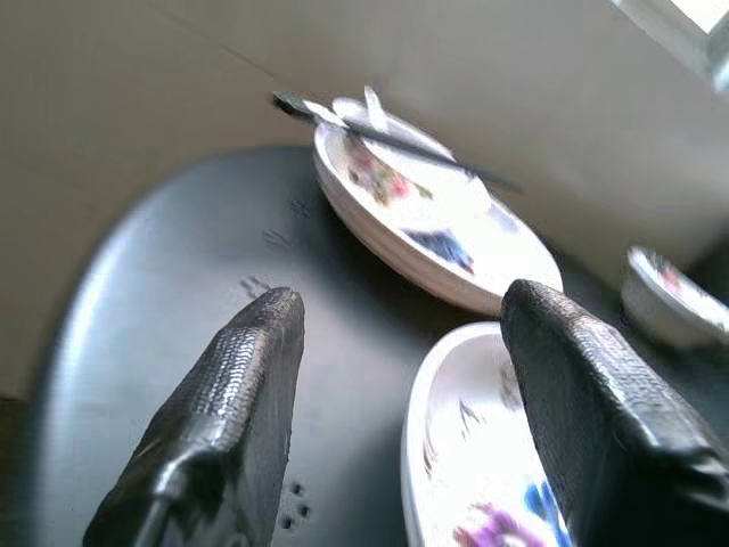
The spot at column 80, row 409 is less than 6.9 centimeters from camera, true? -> no
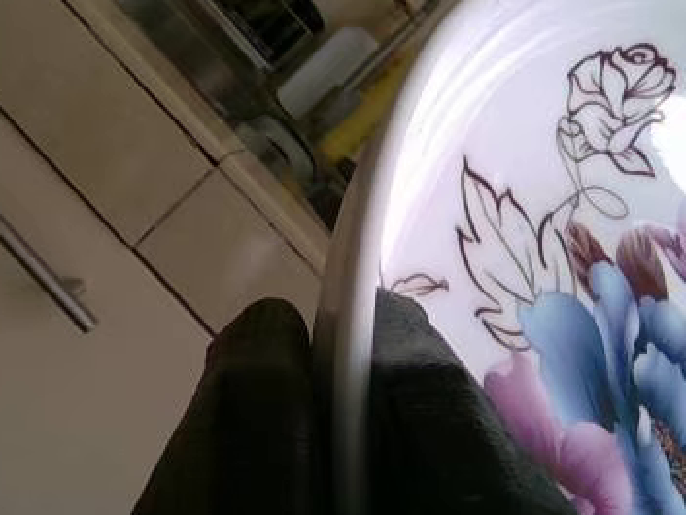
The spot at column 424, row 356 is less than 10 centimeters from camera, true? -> yes
